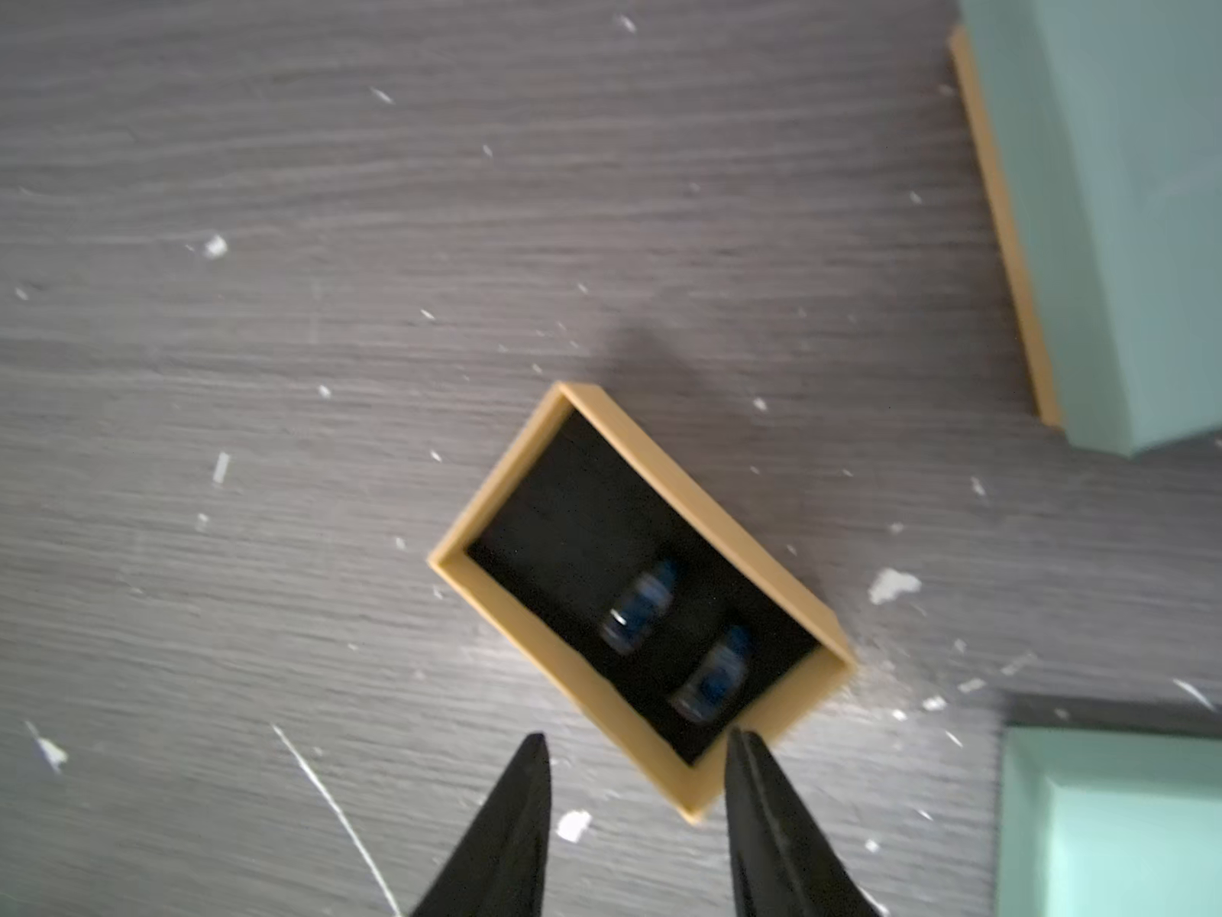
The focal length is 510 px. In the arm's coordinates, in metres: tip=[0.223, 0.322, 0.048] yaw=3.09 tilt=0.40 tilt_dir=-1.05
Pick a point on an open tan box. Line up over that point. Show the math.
Open tan box: pixel (485, 512)
Spot straight below the gripper: (679, 686)
Error right in the picture: about -0.047 m
Error up in the picture: about 0.036 m
Picture right, in the arm's axes = (cos(yaw), sin(yaw)) = (cos(3.09), sin(3.09)) = (-0.999, 0.052)
Picture up, in the arm's axes = (-sin(yaw), cos(yaw)) = (-0.052, -0.999)
Move = error right * picture right + error up * picture up = -0.047 * (-0.999, 0.052) + 0.036 * (-0.052, -0.999) = (0.045, -0.038) m
Target = tip + move = (0.223, 0.322) + (0.045, -0.038) = (0.268, 0.284) m
Length of the move = sqrt(0.045^2 + (-0.038)^2) = 0.059 m
Already lined up (within 0.02 m)? 0.059 >= 0.02, so no
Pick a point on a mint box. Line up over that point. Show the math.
Mint box: pixel (1198, 198)
Spot straight below the gripper: (679, 686)
Error right in the picture: about 0.079 m
Error up in the picture: about 0.089 m
Picture right, in the arm's axes = (cos(yaw), sin(yaw)) = (cos(3.09), sin(3.09)) = (-0.999, 0.052)
Picture up, in the arm's axes = (-sin(yaw), cos(yaw)) = (-0.052, -0.999)
Move = error right * picture right + error up * picture up = 0.079 * (-0.999, 0.052) + 0.089 * (-0.052, -0.999) = (-0.084, -0.085) m
Target = tip + move = (0.223, 0.322) + (-0.084, -0.085) = (0.139, 0.237) m
Length of the move = sqrt((-0.084)^2 + (-0.085)^2) = 0.120 m
Already lined up (within 0.02 m)? 0.120 >= 0.02, so no
